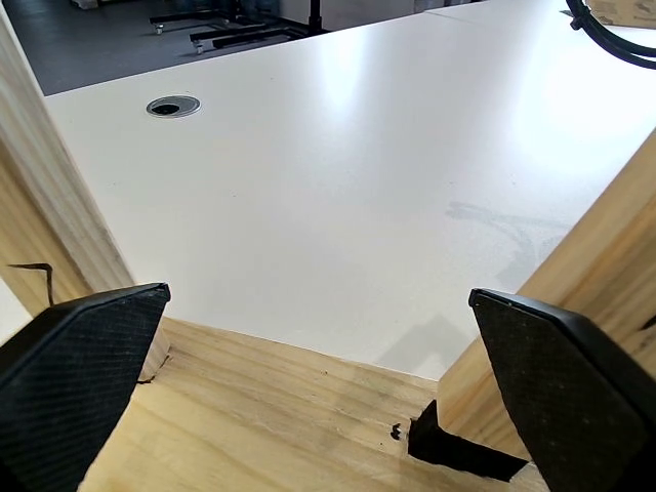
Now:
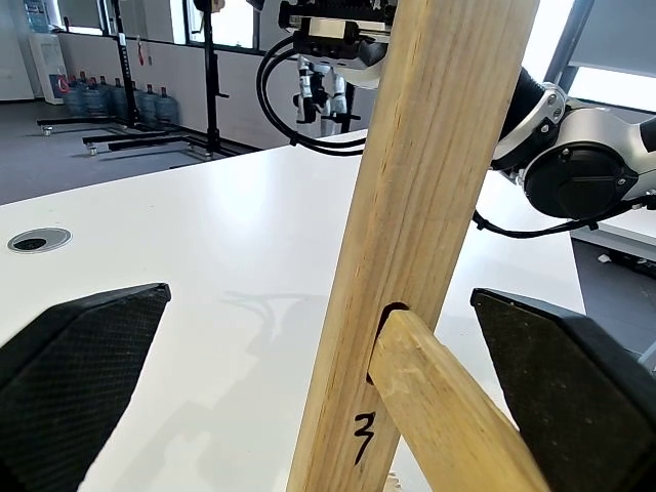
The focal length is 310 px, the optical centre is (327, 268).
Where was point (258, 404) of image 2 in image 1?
[396, 282]
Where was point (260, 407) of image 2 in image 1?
[398, 285]
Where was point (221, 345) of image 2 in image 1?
[352, 222]
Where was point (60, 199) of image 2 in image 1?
[186, 70]
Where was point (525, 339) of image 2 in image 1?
on the gripper
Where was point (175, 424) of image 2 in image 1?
[314, 286]
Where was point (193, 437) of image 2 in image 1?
[332, 299]
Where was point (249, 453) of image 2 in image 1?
[389, 325]
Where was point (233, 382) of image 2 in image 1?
[367, 258]
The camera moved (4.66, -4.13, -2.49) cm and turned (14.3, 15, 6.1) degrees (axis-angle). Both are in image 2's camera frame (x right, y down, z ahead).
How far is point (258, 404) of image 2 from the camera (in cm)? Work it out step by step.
Same point in image 1: (396, 282)
Lens distortion: small
With the camera's turn undone = (396, 282) rotated by (-14.3, -15, -6.1) degrees = (320, 358)
Disparity in x = 320 - 258 = 62 px
Pixels from centre = 320 - 327 = -7 px
Depth = (focal length * move right - pixels from centre * move ahead) / disparity = (310 * 4.66 - (-7) * (-2.49)) / 62 = (1444.6 - 17.43) / 62 = 1427.17 / 62 = 23.0 cm
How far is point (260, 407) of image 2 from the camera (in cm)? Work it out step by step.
Same point in image 1: (398, 285)
Lens distortion: small
With the camera's turn undone = (398, 285) rotated by (-14.3, -15, -6.1) degrees = (322, 361)
Disparity in x = 322 - 260 = 62 px
Pixels from centre = 322 - 327 = -5 px
Depth = (focal length * move right - pixels from centre * move ahead) / disparity = (310 * 4.66 - (-5) * (-2.49)) / 62 = (1444.6 - 12.45) / 62 = 1432.15 / 62 = 23.1 cm
